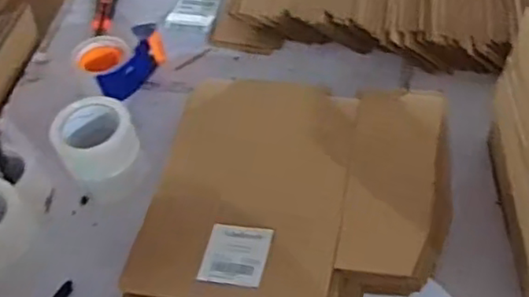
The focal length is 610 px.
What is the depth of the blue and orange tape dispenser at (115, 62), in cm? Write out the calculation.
Edge pixels: (94, 81), (155, 25)
Real size ≈ 14.2 cm
Size in the image = √((155 - 94)² + (81 - 25)²) = 83 px
Distance from the camera = focal length × real size / size in the image = 610 × 14.2 / 83 = 104.4 cm
